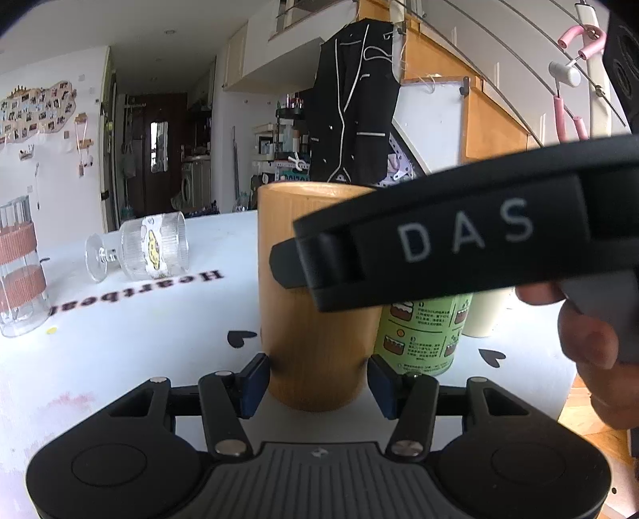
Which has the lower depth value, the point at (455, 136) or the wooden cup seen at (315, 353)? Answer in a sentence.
Pretty sure it's the wooden cup seen at (315, 353).
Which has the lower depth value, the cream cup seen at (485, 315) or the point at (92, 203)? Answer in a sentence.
Pretty sure it's the cream cup seen at (485, 315).
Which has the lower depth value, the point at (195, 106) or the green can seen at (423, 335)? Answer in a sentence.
Pretty sure it's the green can seen at (423, 335).
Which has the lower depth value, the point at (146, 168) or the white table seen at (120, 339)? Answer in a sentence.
Pretty sure it's the white table seen at (120, 339).
